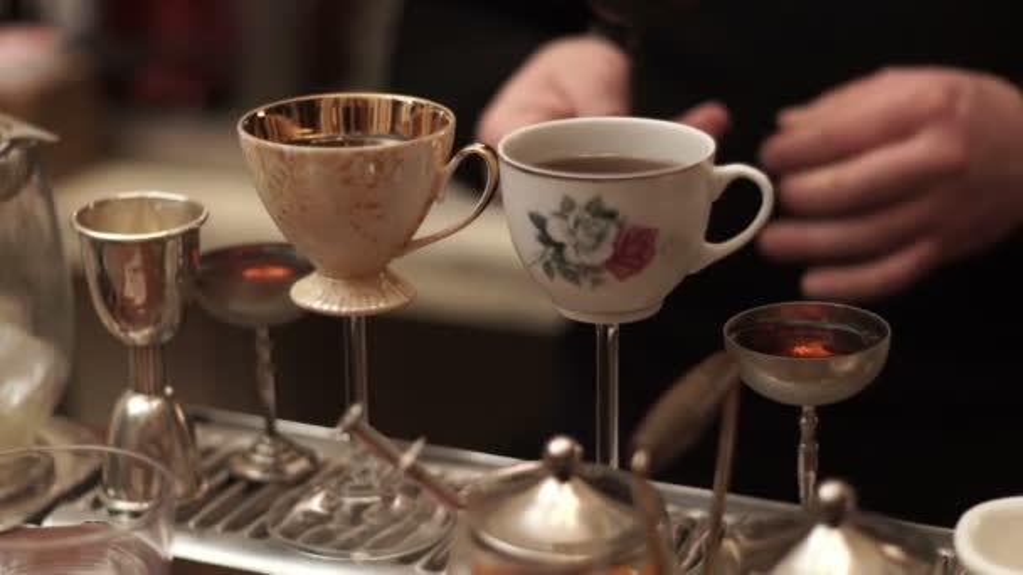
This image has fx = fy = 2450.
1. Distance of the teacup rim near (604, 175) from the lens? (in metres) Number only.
0.873
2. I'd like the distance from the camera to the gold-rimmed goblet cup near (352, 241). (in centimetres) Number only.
92.0
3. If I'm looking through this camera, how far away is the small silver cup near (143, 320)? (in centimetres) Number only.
96.8
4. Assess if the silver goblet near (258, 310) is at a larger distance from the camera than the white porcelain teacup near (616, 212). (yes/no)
yes
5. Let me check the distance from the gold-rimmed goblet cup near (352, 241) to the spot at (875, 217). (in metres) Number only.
0.377
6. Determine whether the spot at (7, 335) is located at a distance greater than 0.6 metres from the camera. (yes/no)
yes
